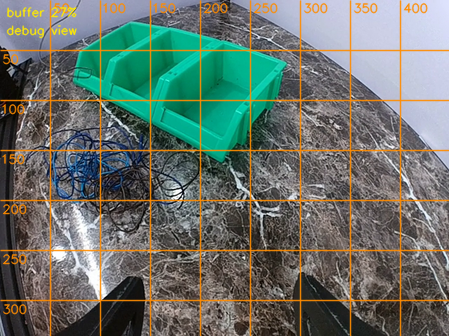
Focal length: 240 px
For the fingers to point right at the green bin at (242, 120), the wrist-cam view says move up.
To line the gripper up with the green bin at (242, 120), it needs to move 1.1 inches right.
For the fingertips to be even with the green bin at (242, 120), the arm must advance 8.7 inches.
